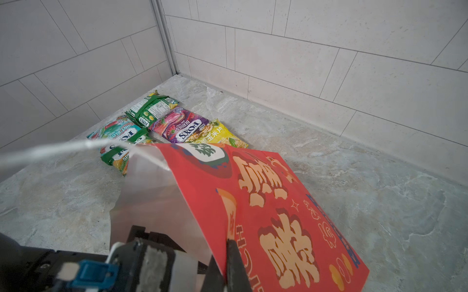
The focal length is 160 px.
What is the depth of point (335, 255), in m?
0.196
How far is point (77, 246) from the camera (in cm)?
34.9
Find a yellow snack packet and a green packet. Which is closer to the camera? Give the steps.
Yellow snack packet: pixel (215, 133), depth ≈ 47.3 cm
Green packet: pixel (155, 105), depth ≈ 58.2 cm
Depths: 47.3 < 58.2
Answer: yellow snack packet
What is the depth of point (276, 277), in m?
0.132
